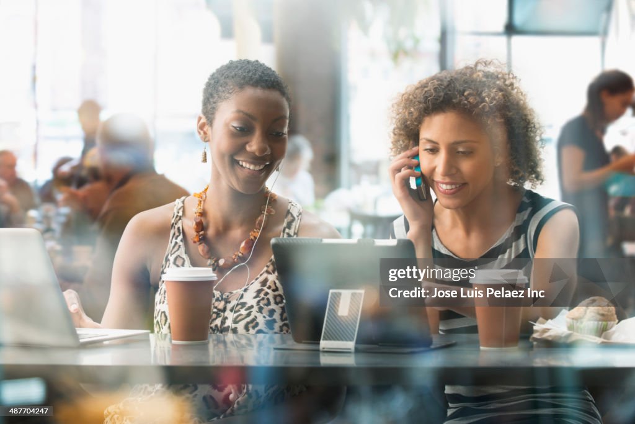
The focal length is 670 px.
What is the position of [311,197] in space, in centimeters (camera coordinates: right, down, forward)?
(-4, -9, 428)

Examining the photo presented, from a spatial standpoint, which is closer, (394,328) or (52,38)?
(394,328)

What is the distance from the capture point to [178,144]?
125 inches

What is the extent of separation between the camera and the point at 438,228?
158 cm

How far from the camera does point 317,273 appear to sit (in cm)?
104

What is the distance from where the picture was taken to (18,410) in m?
1.09

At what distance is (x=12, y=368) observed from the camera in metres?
0.91

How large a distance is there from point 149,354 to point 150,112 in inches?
119

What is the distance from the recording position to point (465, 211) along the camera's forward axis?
63.2 inches

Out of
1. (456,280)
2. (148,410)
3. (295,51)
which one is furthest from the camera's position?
(295,51)

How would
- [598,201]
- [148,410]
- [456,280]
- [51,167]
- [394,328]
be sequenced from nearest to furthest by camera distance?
[394,328] → [148,410] → [456,280] → [598,201] → [51,167]

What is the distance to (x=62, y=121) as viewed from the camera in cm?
399

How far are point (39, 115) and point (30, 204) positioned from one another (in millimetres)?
943

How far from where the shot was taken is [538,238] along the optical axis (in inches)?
57.3

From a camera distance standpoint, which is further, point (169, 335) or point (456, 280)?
point (456, 280)

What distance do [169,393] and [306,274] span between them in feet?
1.28

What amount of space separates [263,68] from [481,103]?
21.0 inches

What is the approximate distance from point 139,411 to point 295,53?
142 inches

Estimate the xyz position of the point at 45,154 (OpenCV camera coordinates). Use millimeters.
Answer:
(-1548, -325, 3793)

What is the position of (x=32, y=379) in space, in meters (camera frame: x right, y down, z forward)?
(-0.42, 0.24, 0.97)

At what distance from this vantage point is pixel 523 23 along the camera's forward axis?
4750 mm

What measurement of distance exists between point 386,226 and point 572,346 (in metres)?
2.85

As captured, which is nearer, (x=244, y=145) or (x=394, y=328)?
(x=394, y=328)
